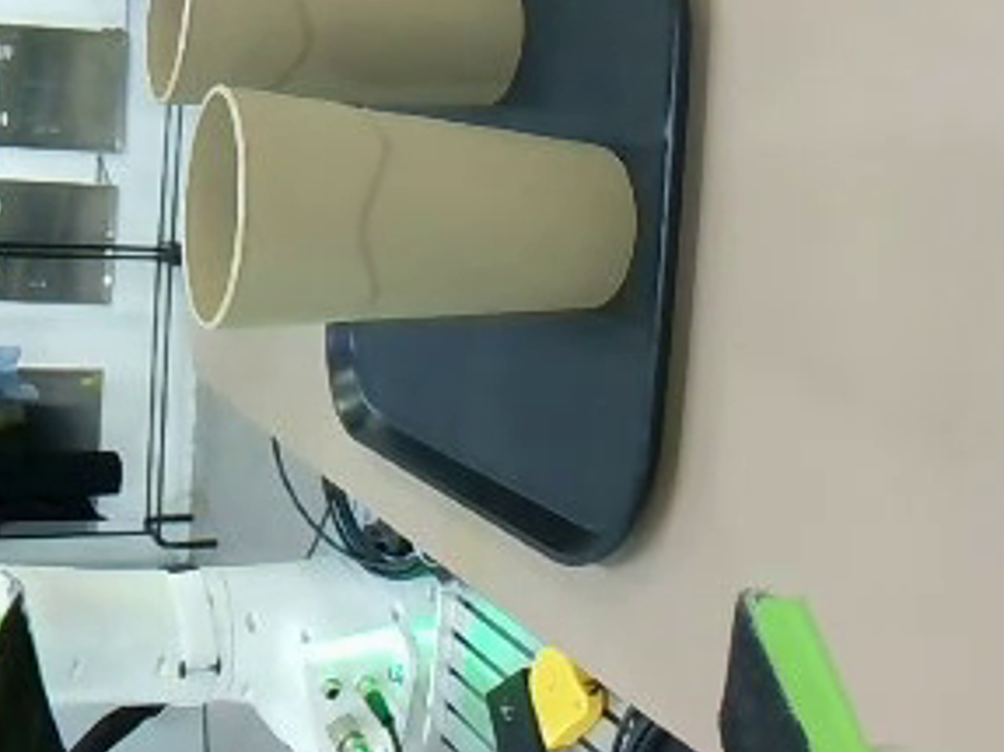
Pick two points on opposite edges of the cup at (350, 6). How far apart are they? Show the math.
Real size ≈ 16.4 cm
Opposite edges: (152, 4), (519, 9)
Size in pixels = sqrt((519 - 152)^2 + (9 - 4)^2) = 367 px
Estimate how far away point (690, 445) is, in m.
0.442
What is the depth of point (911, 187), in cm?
34.4
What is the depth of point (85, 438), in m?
4.080
